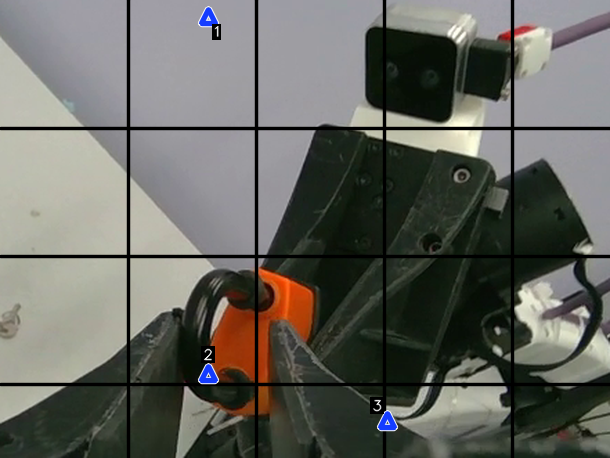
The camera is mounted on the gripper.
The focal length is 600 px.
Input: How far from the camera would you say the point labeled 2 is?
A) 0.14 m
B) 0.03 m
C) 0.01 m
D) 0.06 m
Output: A)
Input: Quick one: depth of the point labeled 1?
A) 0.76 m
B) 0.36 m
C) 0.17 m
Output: A)
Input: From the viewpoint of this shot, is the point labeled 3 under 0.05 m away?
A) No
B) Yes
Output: A)
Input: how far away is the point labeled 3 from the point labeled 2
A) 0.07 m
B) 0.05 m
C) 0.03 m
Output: A)
